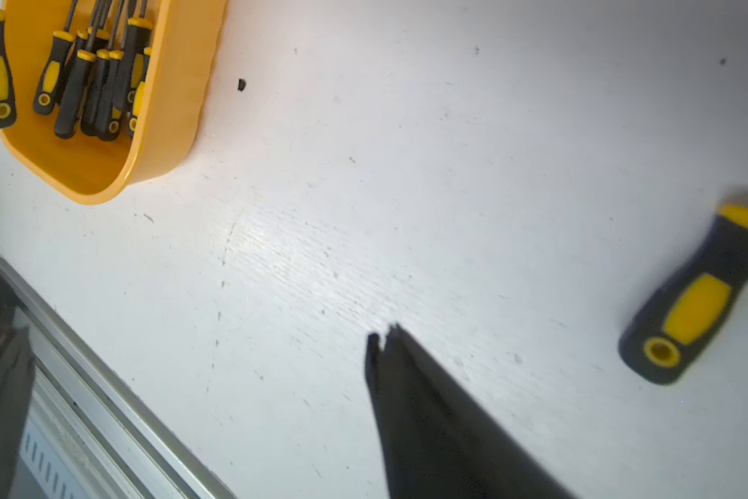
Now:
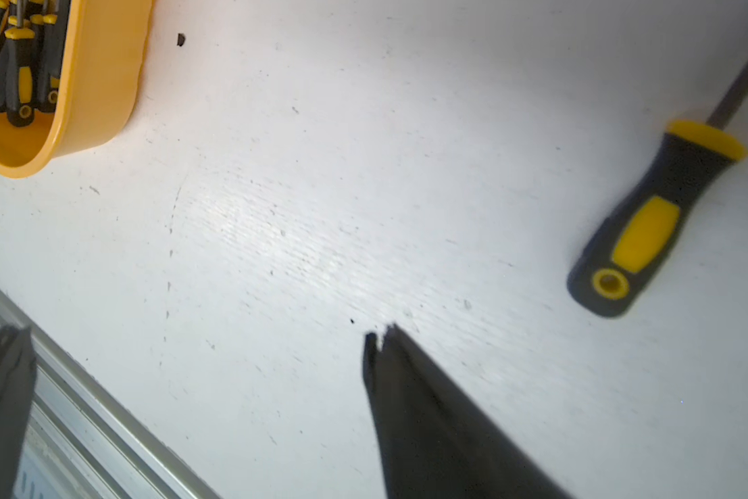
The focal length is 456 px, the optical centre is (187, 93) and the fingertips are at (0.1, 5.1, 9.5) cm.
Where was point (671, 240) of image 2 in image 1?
[721, 317]
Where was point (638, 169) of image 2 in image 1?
[690, 245]
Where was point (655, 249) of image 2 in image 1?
[706, 324]
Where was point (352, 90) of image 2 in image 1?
[409, 146]
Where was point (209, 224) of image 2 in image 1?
[262, 260]
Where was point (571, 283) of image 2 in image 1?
[622, 348]
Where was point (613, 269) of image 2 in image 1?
[664, 338]
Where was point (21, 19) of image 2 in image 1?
[89, 53]
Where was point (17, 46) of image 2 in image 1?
[84, 77]
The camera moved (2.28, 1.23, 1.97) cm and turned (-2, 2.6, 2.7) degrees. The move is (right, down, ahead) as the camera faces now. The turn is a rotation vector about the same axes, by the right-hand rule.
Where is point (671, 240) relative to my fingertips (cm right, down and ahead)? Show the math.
In image 1: (721, 317)
Lens distortion: small, but non-square pixels can throw off triangulation
Depth ≈ 13.3 cm
Right of the camera ≈ 14.2 cm
Down from the camera ≈ 4.0 cm
From the fingertips = (right, down, depth) − fingertips = (14.2, 4.0, 13.3) − (0.1, 5.1, 9.5) = (14.1, -1.1, 3.8) cm
If I closed now, would that point be between the fingertips? no
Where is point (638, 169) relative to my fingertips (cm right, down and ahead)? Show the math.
In image 1: (690, 245)
Lens distortion: small, but non-square pixels can throw off triangulation
Depth ≈ 14.5 cm
Right of the camera = (x − centre x) × depth / focal length = (638 − 187) × 14.5 / 456 = 14.3 cm
Down from the camera = (y − centre y) × depth / focal length = (169 − 93) × 14.5 / 456 = 2.4 cm
From the fingertips = (right, down, depth) − fingertips = (14.3, 2.4, 14.5) − (0.1, 5.1, 9.5) = (14.2, -2.7, 5.0) cm
If I closed now, would that point be between the fingertips? no
